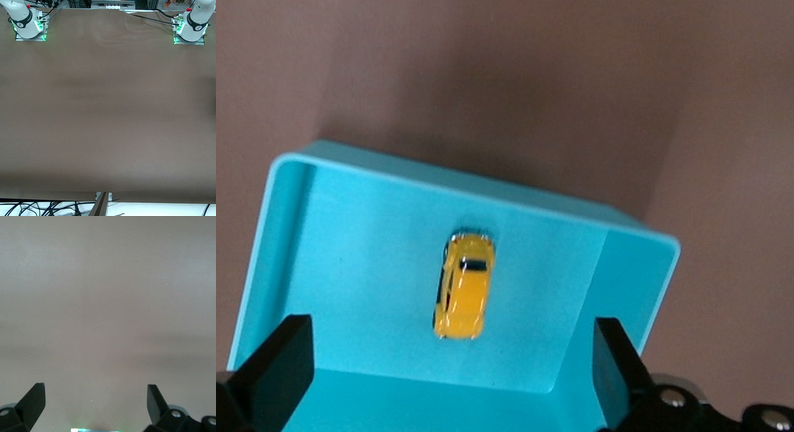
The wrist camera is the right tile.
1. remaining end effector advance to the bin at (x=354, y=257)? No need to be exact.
roughly 27cm
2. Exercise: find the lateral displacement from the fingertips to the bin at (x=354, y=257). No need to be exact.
11cm left
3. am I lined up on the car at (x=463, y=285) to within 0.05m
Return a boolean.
false
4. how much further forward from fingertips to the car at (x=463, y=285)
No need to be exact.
roughly 26cm
